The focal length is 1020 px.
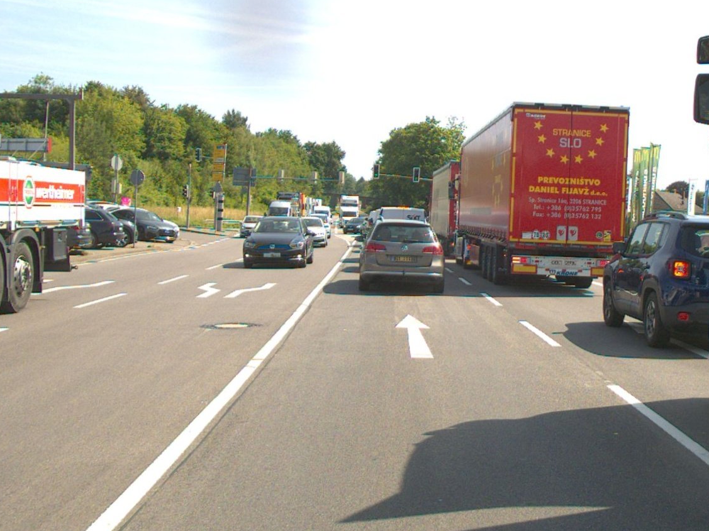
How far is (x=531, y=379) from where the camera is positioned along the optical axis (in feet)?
31.6

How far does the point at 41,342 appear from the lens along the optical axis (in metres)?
12.3

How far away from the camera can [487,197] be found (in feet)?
88.1

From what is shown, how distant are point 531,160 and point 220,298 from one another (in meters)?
7.59

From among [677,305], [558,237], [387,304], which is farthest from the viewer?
[558,237]

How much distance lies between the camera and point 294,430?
24.4ft

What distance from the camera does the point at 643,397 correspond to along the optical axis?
8.60 metres

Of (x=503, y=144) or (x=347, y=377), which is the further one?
(x=503, y=144)

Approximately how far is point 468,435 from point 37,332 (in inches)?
308

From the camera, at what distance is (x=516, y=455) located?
262 inches

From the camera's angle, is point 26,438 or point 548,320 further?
point 548,320

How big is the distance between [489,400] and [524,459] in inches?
80.9

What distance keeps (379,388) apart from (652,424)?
255 centimetres

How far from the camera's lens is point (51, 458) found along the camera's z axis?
6.61m

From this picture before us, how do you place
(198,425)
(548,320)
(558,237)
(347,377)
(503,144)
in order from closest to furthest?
1. (198,425)
2. (347,377)
3. (548,320)
4. (558,237)
5. (503,144)

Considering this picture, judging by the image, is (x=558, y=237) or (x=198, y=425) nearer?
(x=198, y=425)

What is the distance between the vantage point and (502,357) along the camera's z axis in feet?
36.3

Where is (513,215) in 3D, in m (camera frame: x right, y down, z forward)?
(3.38, -1.01, 21.49)

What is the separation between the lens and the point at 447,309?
673 inches

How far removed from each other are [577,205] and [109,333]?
39.0ft

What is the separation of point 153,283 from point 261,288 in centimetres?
308

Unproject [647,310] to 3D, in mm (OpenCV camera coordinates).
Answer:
(3735, 558, 12760)

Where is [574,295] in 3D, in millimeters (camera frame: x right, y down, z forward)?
(4567, 599, 20881)
